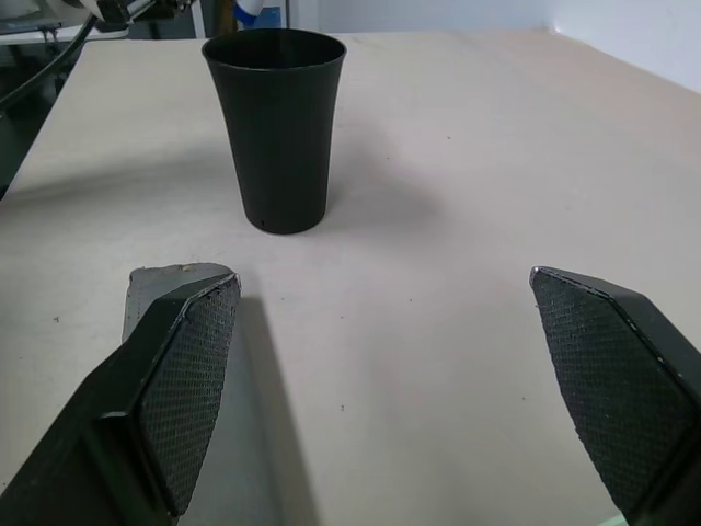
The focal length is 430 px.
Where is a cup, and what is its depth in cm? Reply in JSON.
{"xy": [277, 132], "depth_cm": 25.4}
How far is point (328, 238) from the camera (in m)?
0.31
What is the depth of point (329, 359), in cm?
23.2
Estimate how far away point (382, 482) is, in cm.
18.4
